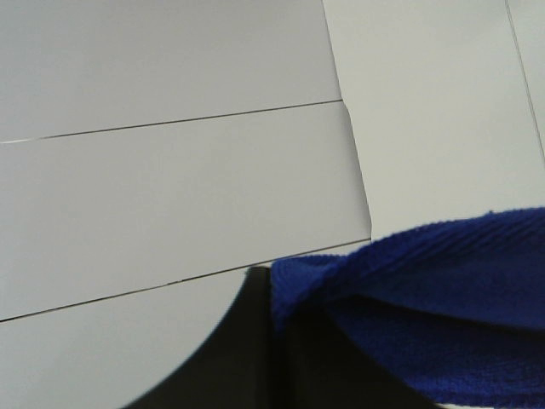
Input: How much more remote from the camera is the point at (55,34) than the point at (245,327) in metres?
Output: 0.943
Input: Give the 3D distance separating the point at (161,33) and the point at (140,141). Measure in metres.
Output: 0.284
Input: I want to know how far the point at (306,241) is from the point at (305,74). Measure in metres.
Output: 0.453
Input: Could you work out the distance between the point at (245,327) and the point at (244,237) in metres?
Output: 1.007
Input: What's the depth to the point at (306,241) in metres?
Output: 1.117
